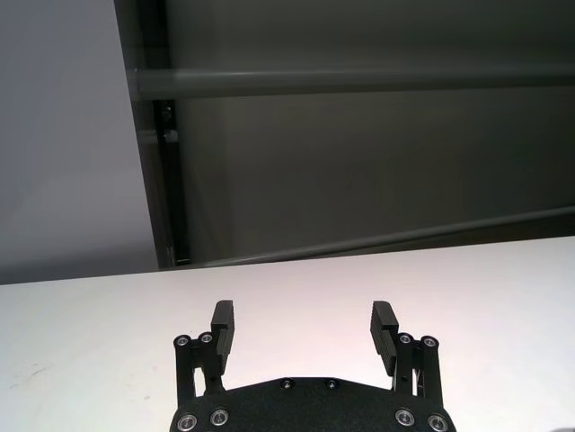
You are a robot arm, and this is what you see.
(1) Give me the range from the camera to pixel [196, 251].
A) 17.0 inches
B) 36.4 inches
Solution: B)
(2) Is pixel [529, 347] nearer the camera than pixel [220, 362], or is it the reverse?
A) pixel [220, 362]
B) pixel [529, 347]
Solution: A)
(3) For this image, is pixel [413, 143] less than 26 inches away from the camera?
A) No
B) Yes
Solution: A)
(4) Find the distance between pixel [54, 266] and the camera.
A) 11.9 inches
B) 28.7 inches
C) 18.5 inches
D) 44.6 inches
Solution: C)
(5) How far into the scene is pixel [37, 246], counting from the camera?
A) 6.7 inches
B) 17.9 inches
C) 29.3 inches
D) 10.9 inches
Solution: B)
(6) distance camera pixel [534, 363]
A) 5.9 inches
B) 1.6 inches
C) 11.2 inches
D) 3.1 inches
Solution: C)
